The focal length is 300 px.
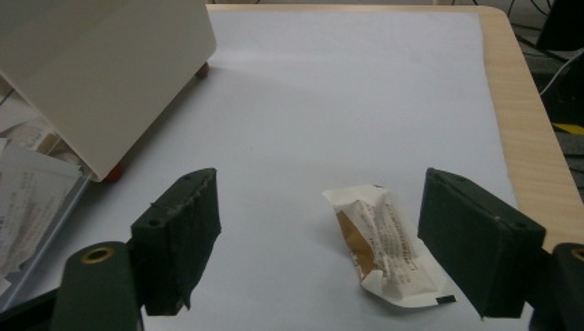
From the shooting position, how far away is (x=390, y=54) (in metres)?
0.268

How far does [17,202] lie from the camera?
0.138 metres

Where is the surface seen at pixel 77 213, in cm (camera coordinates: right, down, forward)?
(-13.3, 3.0, 18.5)

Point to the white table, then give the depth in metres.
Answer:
(345, 104), 0.230 metres

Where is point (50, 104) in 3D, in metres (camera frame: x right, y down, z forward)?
(-0.115, -0.029, 0.141)

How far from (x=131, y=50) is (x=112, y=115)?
41 millimetres

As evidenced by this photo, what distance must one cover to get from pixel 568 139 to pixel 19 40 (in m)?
1.473

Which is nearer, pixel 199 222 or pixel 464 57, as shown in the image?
pixel 199 222

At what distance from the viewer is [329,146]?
0.202 meters

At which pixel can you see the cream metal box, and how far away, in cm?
[103,76], 16.6 cm

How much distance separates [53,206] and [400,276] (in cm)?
17.6

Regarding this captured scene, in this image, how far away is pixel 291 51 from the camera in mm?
287

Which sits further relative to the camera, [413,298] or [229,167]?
[229,167]

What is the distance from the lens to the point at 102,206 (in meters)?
0.186

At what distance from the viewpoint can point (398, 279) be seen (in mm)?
133

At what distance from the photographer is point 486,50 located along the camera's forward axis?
28.6cm

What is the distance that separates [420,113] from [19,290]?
25.7cm

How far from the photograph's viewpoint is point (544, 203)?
0.179 meters

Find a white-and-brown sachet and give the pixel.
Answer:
(384, 244)

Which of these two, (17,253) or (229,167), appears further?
(229,167)
